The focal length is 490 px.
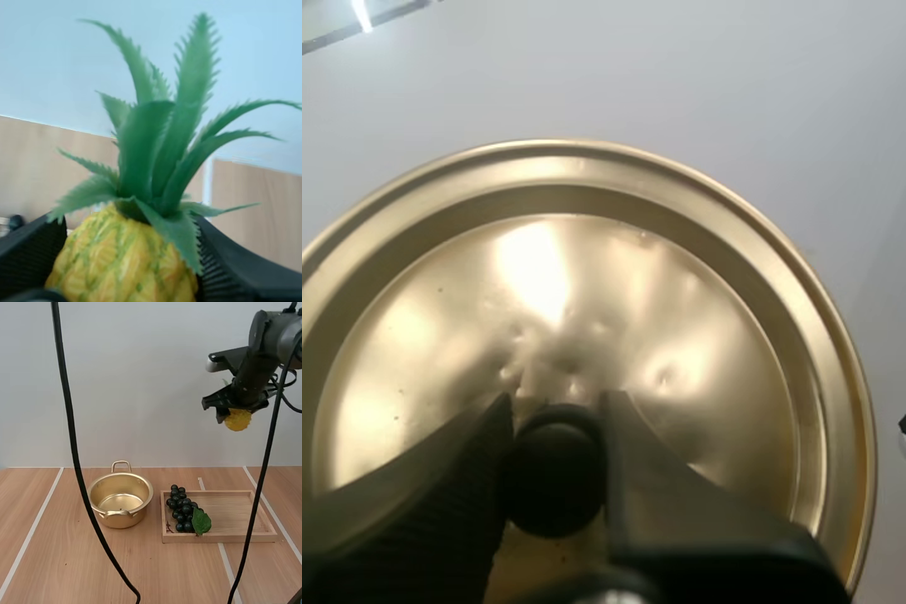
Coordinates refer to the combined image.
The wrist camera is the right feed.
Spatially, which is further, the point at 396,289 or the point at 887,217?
the point at 887,217

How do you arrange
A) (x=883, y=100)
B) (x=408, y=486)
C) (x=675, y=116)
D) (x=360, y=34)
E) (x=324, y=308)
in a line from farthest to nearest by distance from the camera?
(x=883, y=100)
(x=675, y=116)
(x=360, y=34)
(x=324, y=308)
(x=408, y=486)

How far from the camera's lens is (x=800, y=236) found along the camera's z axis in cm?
47.9

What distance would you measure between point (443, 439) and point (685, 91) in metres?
0.418

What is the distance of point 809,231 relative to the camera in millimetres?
481

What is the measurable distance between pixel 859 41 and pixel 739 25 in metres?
0.134

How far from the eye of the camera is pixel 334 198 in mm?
374

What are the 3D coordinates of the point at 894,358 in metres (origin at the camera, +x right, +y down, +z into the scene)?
(0.322, 0.062, 0.532)

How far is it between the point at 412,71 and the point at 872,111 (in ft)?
1.433

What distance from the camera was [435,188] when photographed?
152mm

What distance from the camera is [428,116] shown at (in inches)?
15.30

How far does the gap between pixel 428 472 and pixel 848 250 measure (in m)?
0.510

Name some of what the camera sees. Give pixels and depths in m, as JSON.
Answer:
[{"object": "black knob", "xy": [555, 478], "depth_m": 0.111}]

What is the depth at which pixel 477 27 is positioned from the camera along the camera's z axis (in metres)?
0.394

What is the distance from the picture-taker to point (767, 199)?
0.465 metres

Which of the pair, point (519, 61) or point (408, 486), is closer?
point (408, 486)

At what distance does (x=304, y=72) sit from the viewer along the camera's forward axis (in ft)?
1.206

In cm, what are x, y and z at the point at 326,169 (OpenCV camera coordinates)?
(-21.1, -10.1, 37.3)
